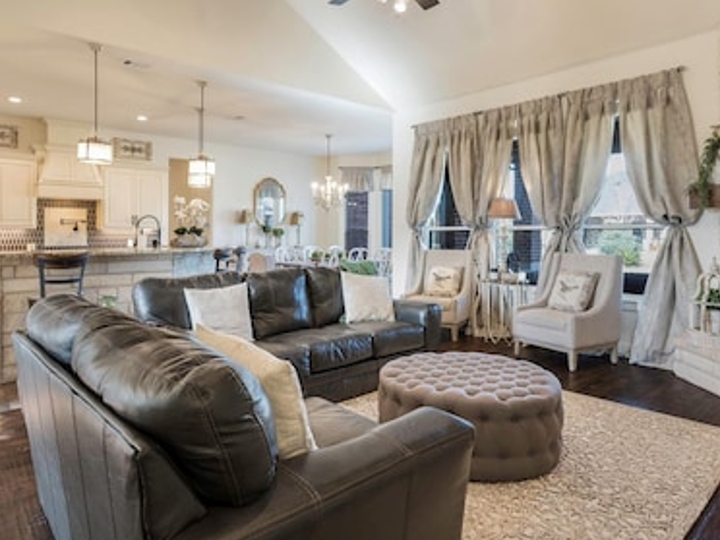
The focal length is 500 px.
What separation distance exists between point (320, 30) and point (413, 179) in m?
2.18

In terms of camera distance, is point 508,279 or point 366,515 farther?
point 508,279

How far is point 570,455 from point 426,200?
414 cm

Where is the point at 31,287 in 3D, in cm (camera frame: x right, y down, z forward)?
(-271, 13, 399)

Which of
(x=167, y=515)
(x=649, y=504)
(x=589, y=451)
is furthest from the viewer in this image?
(x=589, y=451)

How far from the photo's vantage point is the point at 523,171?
17.9 ft

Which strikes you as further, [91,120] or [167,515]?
[91,120]

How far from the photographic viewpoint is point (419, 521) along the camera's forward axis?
1482 millimetres

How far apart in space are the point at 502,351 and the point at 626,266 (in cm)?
149

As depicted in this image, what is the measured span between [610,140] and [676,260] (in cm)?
127

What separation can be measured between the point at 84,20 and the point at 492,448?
14.5 ft

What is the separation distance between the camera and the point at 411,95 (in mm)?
6310

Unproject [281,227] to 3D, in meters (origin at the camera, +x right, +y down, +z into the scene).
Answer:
(-1.62, -0.90, 9.98)

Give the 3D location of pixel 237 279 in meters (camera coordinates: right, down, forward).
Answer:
(-0.93, 0.06, 3.68)

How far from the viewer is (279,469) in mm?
1303

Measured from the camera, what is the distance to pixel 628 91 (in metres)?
4.62

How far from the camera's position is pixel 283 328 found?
3730 millimetres

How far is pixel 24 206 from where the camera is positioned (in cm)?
691

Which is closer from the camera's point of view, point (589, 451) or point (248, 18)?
point (589, 451)

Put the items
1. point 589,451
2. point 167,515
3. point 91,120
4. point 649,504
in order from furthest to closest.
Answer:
point 91,120
point 589,451
point 649,504
point 167,515

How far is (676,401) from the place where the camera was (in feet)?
12.0

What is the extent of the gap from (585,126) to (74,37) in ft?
15.7

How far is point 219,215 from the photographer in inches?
363
